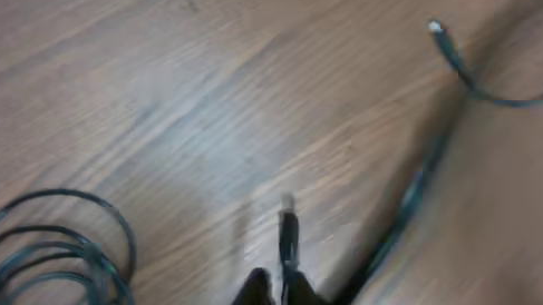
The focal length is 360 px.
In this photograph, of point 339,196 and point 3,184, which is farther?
point 339,196

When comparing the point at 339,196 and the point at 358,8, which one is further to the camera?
the point at 358,8

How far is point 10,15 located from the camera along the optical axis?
0.333m

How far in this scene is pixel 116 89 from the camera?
0.346m

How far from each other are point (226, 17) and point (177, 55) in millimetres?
66

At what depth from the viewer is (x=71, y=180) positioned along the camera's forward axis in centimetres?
32.9

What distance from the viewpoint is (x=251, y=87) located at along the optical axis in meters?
0.376

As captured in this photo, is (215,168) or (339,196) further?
(339,196)

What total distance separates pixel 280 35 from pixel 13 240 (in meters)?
0.316

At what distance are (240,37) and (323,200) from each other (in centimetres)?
19.2

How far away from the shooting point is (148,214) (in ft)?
1.116

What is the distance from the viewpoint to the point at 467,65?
44.0 cm

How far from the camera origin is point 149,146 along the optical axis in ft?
1.139

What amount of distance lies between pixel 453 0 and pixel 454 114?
0.145m

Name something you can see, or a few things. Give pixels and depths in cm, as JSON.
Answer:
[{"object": "coil", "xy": [35, 275], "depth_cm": 31.4}]

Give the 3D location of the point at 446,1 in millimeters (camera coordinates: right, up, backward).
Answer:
(217, 187, -443)

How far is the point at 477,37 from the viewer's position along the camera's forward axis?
0.448 m

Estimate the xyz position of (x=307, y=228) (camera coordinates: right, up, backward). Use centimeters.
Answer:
(3.7, -7.9, -37.3)
